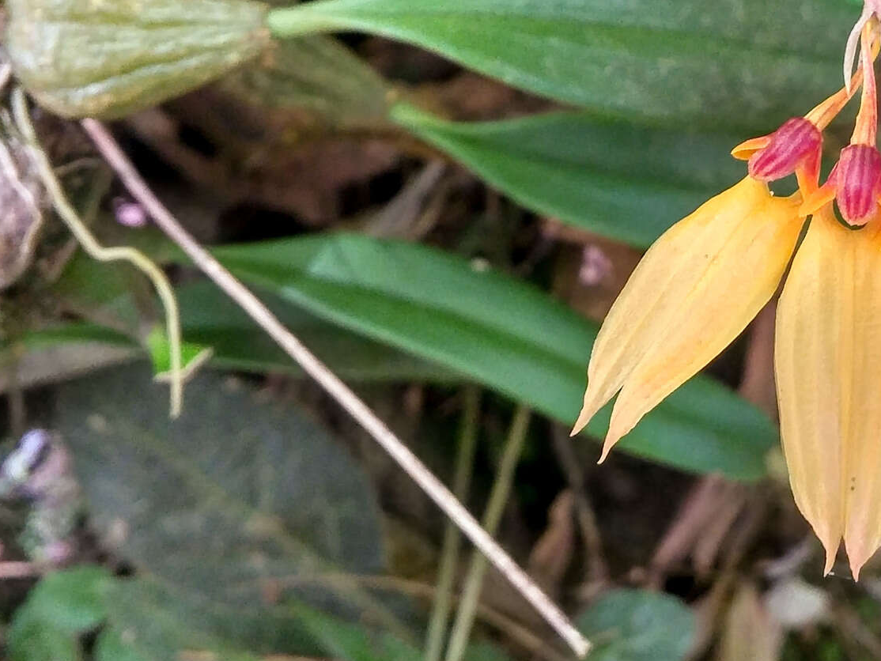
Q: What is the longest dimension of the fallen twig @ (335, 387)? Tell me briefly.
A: 0.07 meters or so.
